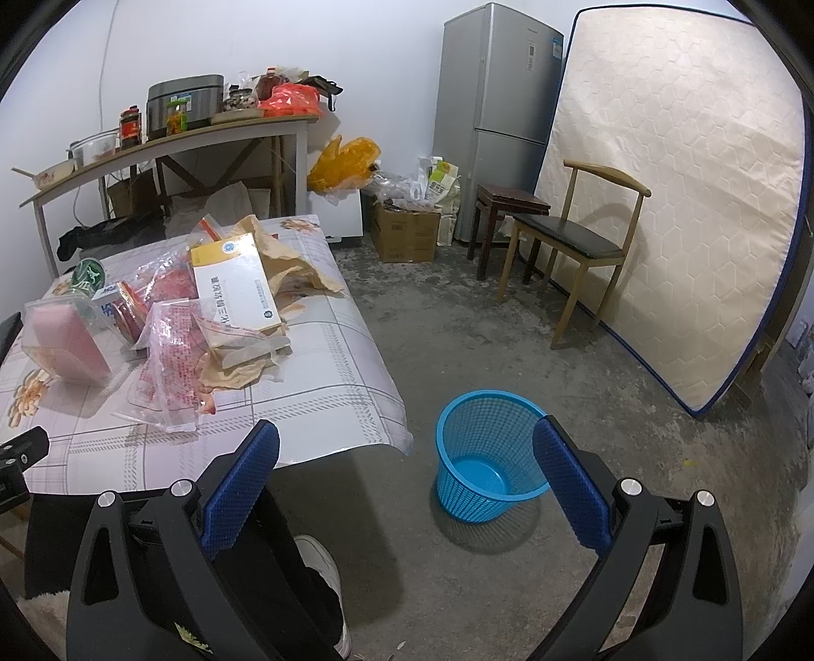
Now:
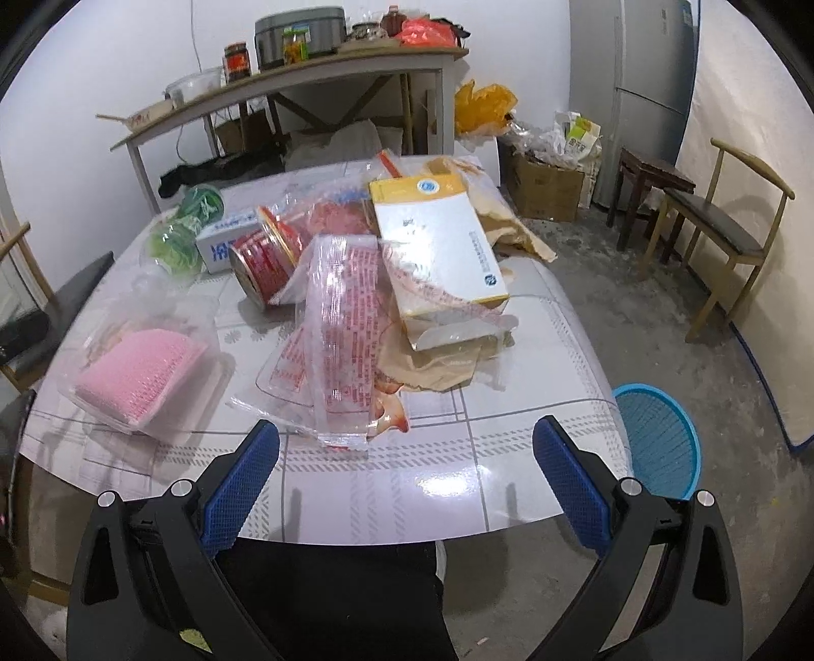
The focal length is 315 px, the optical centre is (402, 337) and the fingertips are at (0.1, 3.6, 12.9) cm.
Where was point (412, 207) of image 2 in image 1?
[217, 266]
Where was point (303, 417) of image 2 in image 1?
[156, 418]
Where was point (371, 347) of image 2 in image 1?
[188, 364]
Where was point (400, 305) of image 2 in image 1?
[208, 340]
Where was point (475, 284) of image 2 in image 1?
[257, 318]
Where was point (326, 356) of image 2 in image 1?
[164, 375]
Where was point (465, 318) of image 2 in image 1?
[252, 342]
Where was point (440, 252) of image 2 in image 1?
[234, 298]
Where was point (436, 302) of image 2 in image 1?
[231, 335]
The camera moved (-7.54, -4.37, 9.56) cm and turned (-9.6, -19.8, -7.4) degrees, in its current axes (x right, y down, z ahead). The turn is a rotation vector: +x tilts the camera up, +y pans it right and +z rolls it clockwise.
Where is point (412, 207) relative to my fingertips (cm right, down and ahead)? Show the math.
Match in image 1: (217, 266)
Lens distortion: too large to triangulate
Depth ~ 21.0 cm
Right of the camera ~ 0.7 cm
Down from the camera ~ -9.2 cm
Offset = (right, down, depth) - fingertips = (0.7, -9.2, 21.0) - (0.1, 3.6, 12.9) = (0.6, -12.8, 8.1) cm
If I closed now, would that point be between the fingertips? no
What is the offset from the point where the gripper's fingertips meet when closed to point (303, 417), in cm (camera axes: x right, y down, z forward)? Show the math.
Match in image 1: (156, 418)
Lens distortion: too large to triangulate
Depth ~ 14.7 cm
Right of the camera ~ -4.9 cm
Down from the camera ~ 4.0 cm
Offset = (right, down, depth) - fingertips = (-4.9, 4.0, 14.7) - (0.1, 3.6, 12.9) = (-5.0, 0.4, 1.8) cm
If I closed now, would that point be between the fingertips? no
